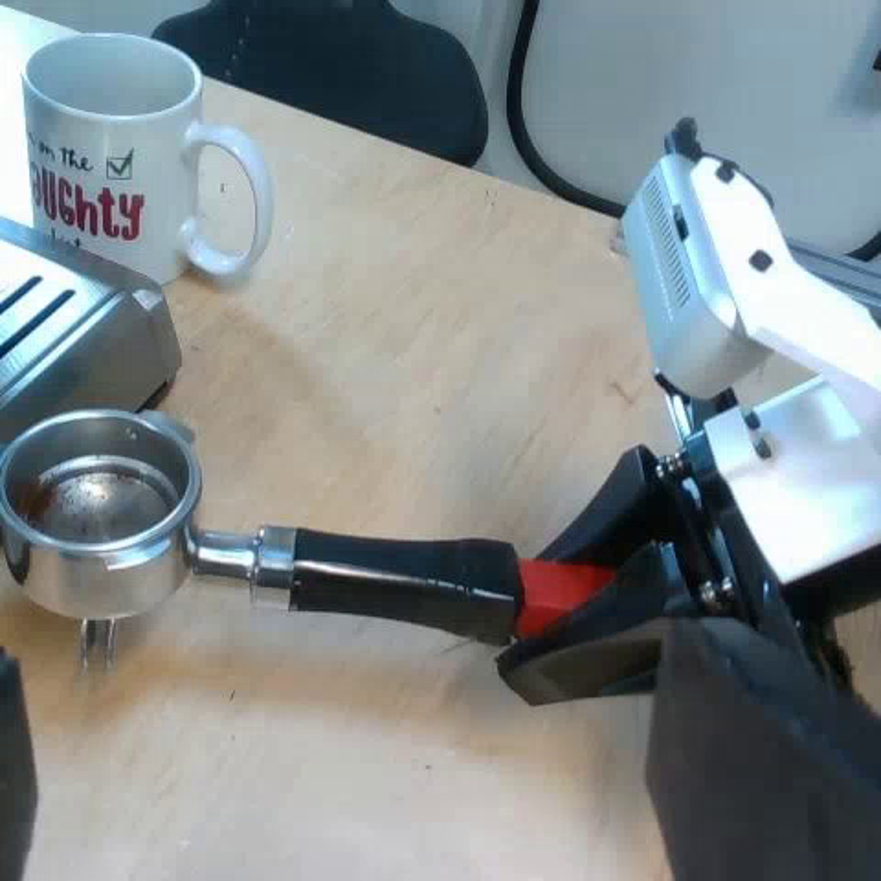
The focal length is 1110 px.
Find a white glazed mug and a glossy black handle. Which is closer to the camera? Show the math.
White glazed mug: pixel (114, 156), depth ~ 49.0 cm
Glossy black handle: pixel (397, 575), depth ~ 33.3 cm
Comparison: 33.3 < 49.0
Closer to the camera: glossy black handle
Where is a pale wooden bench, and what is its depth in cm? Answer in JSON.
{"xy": [441, 331], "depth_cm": 55.6}
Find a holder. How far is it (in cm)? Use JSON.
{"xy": [98, 533], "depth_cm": 34.7}
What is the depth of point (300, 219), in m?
0.613
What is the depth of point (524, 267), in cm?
60.4
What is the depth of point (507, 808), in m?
0.374
